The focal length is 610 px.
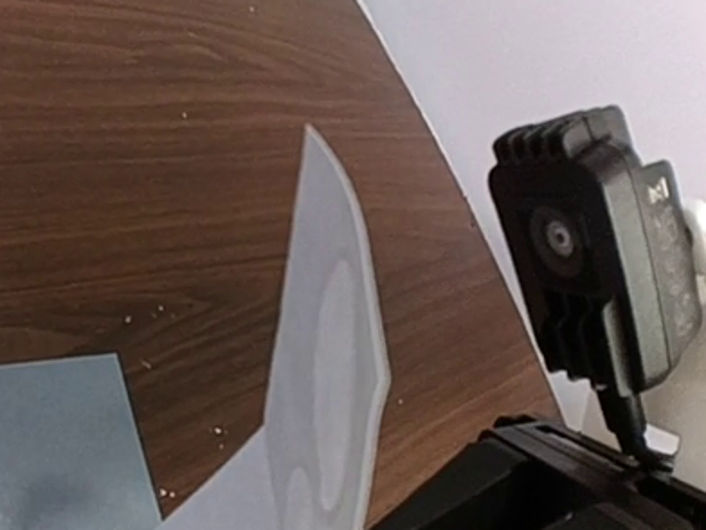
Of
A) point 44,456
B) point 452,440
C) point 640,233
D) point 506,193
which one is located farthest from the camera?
point 452,440

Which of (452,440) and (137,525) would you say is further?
(452,440)

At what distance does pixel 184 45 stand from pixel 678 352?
1.360 feet

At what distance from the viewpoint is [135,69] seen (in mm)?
378

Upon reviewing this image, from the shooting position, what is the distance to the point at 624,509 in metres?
0.108

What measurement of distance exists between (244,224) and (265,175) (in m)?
0.055

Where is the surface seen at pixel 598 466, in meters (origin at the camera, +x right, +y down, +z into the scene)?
(0.059, 0.046, 0.131)

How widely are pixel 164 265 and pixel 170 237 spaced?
0.021 meters

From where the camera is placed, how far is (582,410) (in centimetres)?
63.7

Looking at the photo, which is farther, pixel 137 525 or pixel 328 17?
pixel 328 17

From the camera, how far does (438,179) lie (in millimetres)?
631

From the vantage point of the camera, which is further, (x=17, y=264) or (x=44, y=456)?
(x=17, y=264)

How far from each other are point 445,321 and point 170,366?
0.278 metres

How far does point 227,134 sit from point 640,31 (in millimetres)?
461

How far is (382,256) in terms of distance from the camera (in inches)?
19.34

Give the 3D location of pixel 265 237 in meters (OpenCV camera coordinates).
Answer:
(-0.058, -0.019, 0.399)

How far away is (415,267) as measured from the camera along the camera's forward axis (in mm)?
521

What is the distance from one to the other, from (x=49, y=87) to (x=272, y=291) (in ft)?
0.619

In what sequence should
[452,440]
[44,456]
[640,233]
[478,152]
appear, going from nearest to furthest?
[640,233] → [44,456] → [452,440] → [478,152]

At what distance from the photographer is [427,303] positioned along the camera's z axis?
0.510 metres

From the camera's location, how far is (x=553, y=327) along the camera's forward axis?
12.4 cm

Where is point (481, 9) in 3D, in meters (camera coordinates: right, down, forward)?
(0.160, -0.306, 0.682)

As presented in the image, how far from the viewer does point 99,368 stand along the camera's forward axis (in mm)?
269
